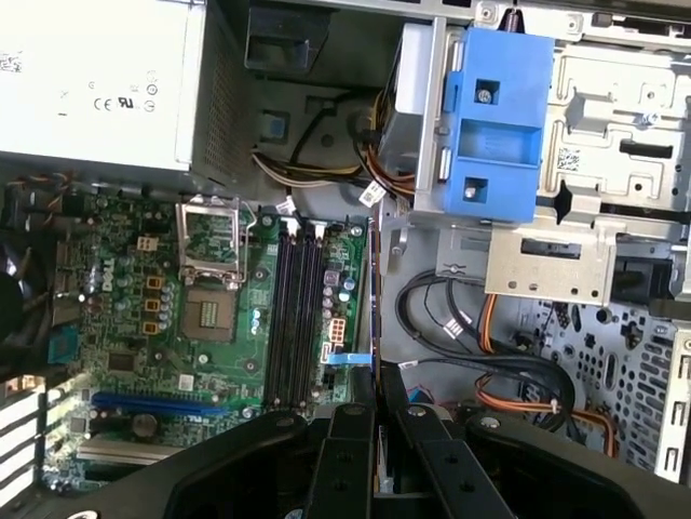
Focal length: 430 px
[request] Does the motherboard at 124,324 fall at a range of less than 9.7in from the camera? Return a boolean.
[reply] false
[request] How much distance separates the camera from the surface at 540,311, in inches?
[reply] 13.8in.
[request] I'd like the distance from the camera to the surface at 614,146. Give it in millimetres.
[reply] Approximately 199mm.
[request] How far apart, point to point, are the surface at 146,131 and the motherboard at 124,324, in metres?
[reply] My estimate is 0.203m.
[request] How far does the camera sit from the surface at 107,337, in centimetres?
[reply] Maybe 34.4cm.
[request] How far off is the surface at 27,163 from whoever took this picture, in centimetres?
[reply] Depth: 23.6cm.
